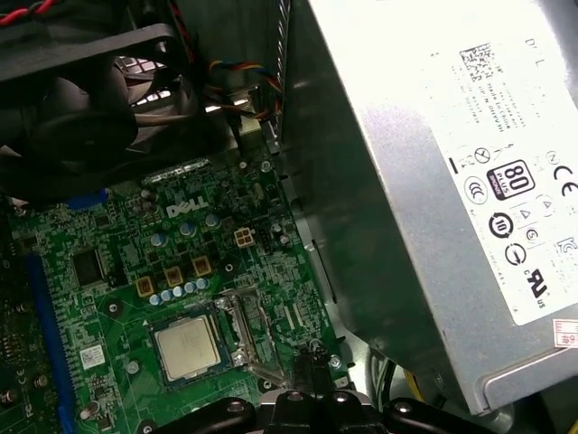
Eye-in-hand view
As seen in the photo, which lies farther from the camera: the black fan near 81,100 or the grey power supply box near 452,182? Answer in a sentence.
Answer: Of the black fan near 81,100 and the grey power supply box near 452,182, the more distant from the viewpoint is the black fan.
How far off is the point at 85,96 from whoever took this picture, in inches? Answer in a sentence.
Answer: Along the camera's viewing axis, the point at 85,96 is 4.8 in out.
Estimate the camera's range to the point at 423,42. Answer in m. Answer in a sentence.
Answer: The distance between the lens and the point at 423,42 is 0.101 m.
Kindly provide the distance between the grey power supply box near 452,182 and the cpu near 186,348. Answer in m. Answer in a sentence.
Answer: The grey power supply box near 452,182 and the cpu near 186,348 sit about 0.180 m from each other.
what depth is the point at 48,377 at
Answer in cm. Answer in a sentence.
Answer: The depth of the point at 48,377 is 19.6 cm.
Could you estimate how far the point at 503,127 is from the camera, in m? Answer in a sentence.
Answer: The camera sees the point at 503,127 at a depth of 0.098 m.
